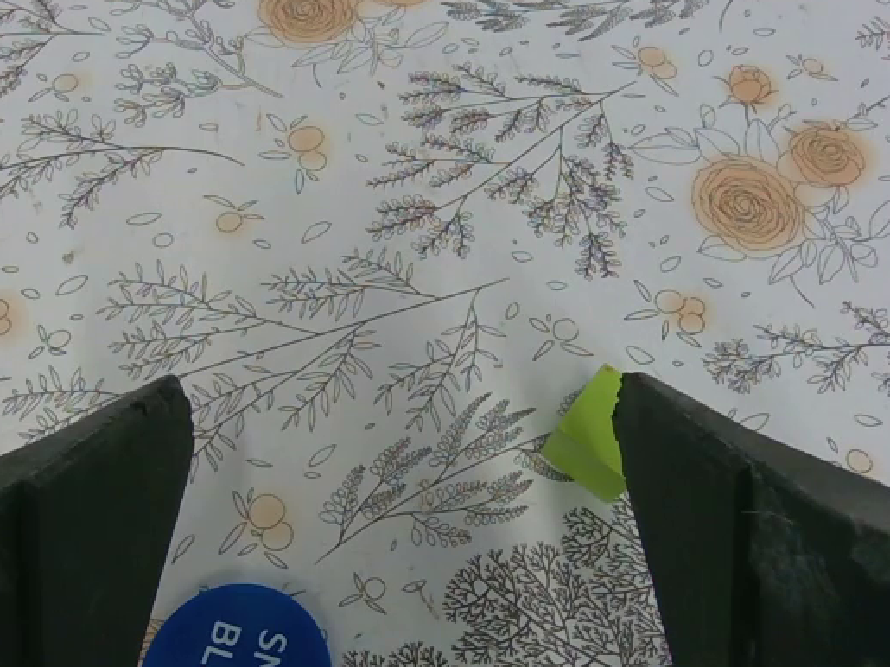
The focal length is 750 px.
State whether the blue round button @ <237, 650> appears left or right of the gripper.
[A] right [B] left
[B] left
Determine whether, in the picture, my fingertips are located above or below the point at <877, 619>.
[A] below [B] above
[B] above
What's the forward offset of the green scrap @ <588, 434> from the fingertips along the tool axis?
2 cm
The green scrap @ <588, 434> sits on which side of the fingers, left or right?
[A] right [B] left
[A] right
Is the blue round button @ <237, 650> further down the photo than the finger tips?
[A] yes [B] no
[A] yes
